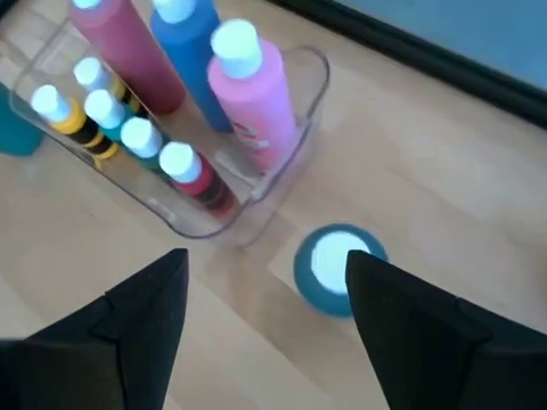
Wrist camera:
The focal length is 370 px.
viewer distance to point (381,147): 358 millimeters
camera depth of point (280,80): 239 millimeters
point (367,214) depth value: 342 millimeters
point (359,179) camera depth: 352 millimeters
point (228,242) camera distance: 352 millimeters
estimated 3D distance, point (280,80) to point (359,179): 146 millimeters
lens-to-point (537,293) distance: 306 millimeters
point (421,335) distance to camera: 74 millimeters
